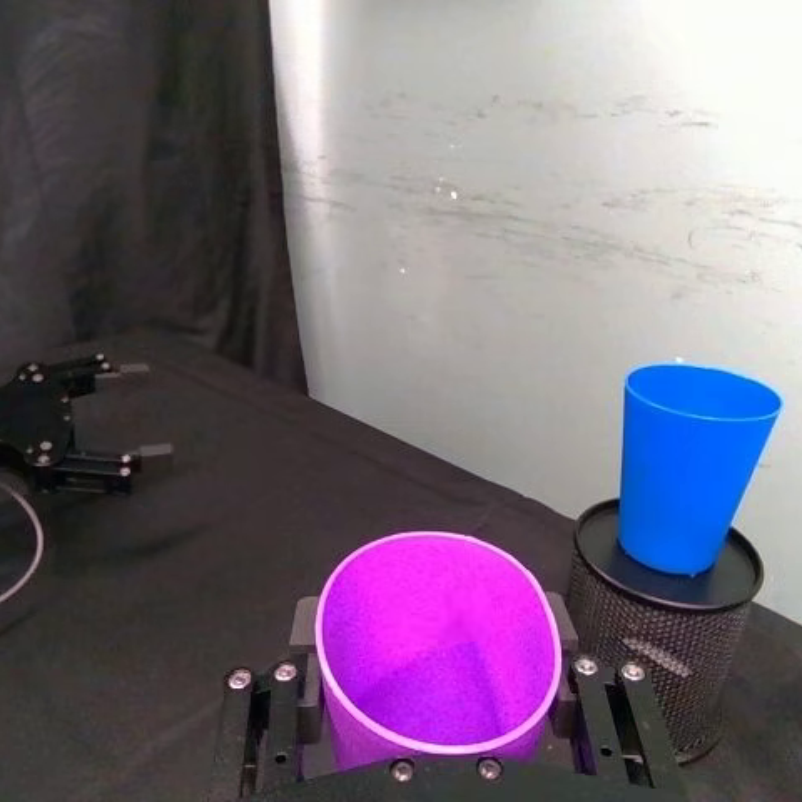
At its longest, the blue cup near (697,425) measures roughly 9.8 cm.
